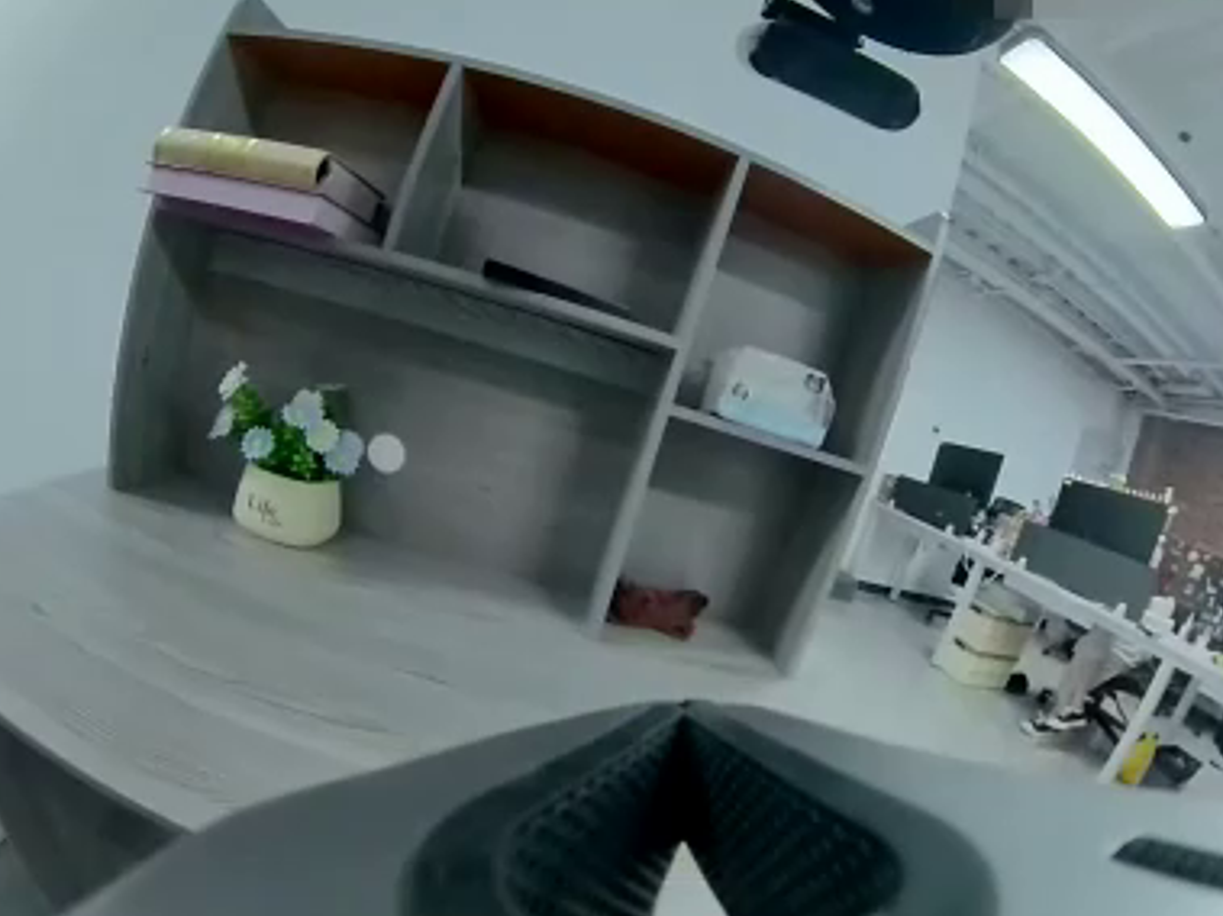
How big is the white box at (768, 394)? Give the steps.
Real size ≈ 14.3 cm
Edges: (710, 375), (830, 415)
Size in pixels = sqrt((830 - 710)^2 + (415 - 375)^2) = 126 px
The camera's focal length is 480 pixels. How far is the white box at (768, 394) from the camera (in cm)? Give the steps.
Distance from the camera = focal length * real size / size in pixels = 480 * 14.3 / 126 = 54.5 cm
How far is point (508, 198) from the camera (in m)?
0.500
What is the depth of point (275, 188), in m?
0.322
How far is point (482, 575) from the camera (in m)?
0.561
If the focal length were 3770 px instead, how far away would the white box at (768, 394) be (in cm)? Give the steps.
Distance from the camera = focal length * real size / size in pixels = 3770 * 14.3 / 126 = 427.9 cm
